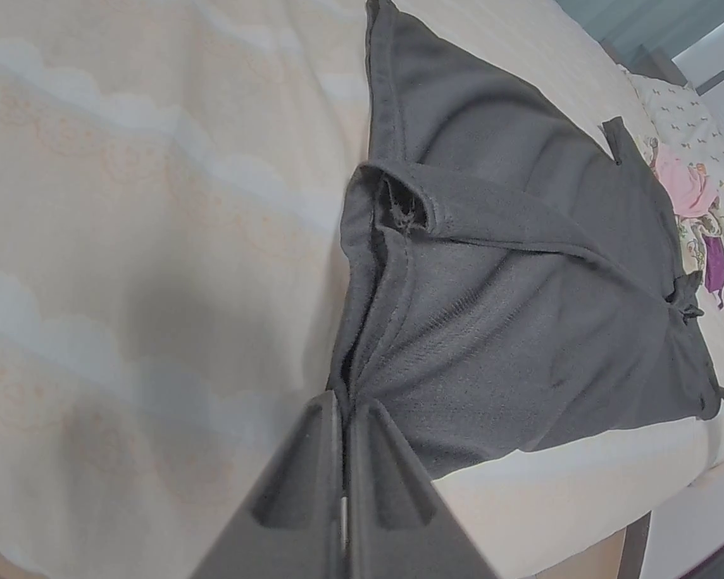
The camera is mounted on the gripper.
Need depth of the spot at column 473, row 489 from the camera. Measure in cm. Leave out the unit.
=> 12.8
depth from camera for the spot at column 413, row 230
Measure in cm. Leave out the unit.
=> 13.2
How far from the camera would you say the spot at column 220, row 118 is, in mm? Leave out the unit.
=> 109
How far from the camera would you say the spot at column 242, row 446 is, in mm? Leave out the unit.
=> 90
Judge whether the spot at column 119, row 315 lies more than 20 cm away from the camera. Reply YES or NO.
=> NO.
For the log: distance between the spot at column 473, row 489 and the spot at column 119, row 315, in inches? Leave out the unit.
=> 5.7
